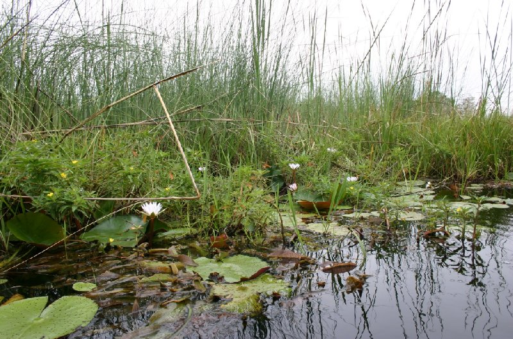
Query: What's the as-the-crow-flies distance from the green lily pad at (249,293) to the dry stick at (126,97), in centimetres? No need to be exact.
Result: 92 cm
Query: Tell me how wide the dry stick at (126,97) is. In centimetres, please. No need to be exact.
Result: 1 cm
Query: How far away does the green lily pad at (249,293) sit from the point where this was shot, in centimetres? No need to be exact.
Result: 181 cm
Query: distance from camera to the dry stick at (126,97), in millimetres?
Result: 2161 mm
